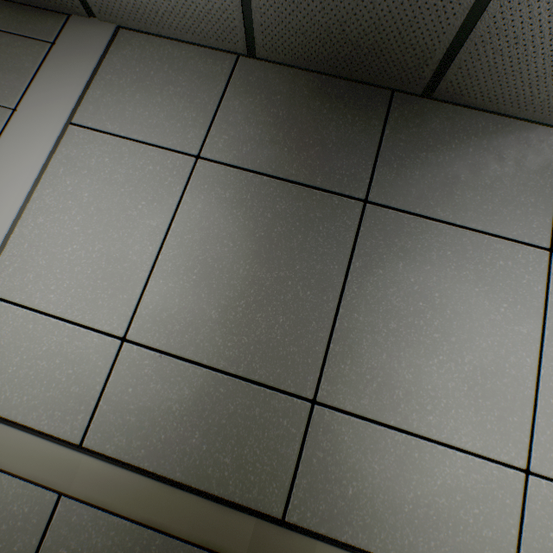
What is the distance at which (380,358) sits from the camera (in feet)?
4.12

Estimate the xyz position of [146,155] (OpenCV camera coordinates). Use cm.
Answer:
(-70, -65, 150)

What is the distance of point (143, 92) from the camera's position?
1587mm

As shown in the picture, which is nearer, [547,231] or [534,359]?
[534,359]

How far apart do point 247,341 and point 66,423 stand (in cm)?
87

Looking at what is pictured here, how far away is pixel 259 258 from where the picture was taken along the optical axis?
1364 mm

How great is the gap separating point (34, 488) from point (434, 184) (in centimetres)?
231

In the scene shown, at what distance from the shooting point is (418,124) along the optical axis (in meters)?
1.50

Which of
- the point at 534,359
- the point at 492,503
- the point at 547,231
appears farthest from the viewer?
the point at 547,231

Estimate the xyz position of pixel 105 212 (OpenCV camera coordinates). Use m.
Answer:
(-0.88, -0.33, 1.43)

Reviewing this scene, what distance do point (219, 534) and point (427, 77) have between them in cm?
228

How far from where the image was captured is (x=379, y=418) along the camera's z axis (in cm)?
120

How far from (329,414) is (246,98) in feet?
5.57

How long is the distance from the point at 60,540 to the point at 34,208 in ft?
4.98

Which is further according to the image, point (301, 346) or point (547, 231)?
point (547, 231)

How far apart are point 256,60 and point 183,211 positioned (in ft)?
3.33

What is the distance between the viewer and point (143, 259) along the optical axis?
1375 mm

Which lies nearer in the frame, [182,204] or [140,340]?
[140,340]

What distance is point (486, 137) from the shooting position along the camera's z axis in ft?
4.86

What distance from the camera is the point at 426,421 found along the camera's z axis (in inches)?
47.1

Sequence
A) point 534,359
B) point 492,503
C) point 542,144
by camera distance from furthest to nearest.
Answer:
point 542,144 > point 534,359 > point 492,503

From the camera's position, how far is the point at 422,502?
1134 millimetres

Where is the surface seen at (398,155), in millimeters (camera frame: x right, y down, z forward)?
(649, -645, 1469)
